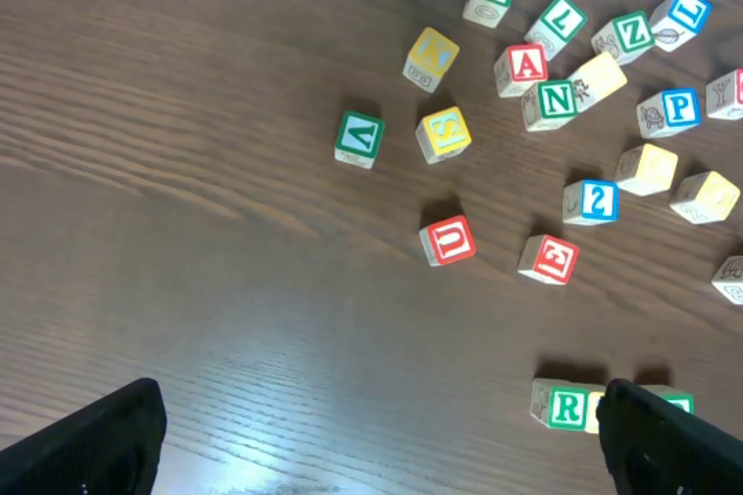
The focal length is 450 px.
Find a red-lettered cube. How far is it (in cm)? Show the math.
Position in the image: (549, 256)
Opposite edges: (525, 251), (573, 268)
Apparent span = √((573 - 525)² + (268 - 251)²) = 51 px
Physical span ≈ 3.7 cm
Depth = focal length × physical span / apparent span = 450 × 3.7 / 51 = 32.6 cm
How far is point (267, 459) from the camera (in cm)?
33.3
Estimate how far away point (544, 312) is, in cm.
36.2
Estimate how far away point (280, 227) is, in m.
0.346
